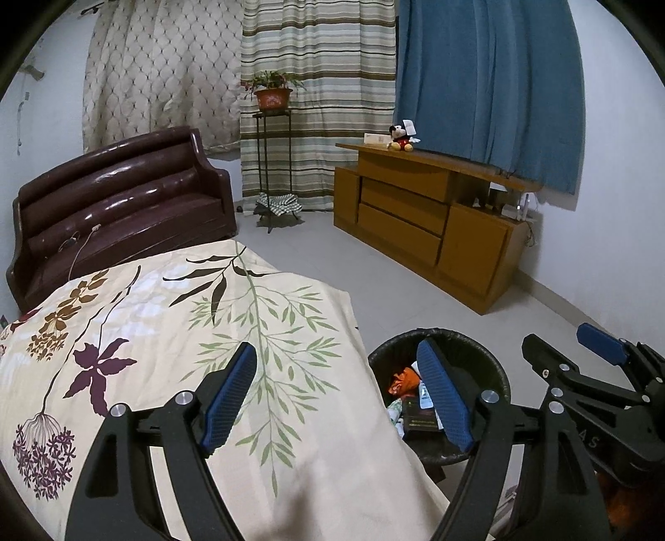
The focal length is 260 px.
Seen from the camera, the floral tablecloth at [166, 325] lies further off than the spot at [379, 490] by about 13.4 cm.
